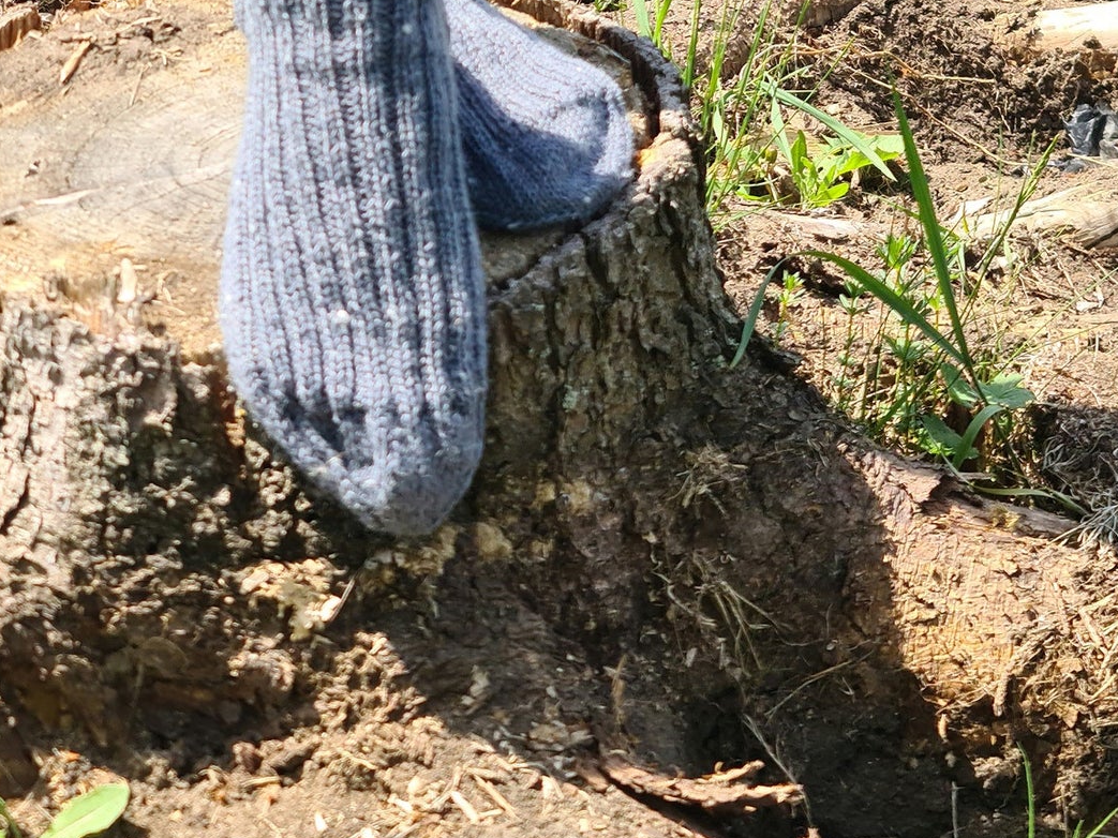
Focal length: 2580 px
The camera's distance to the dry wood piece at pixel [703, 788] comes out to 92.5 cm.
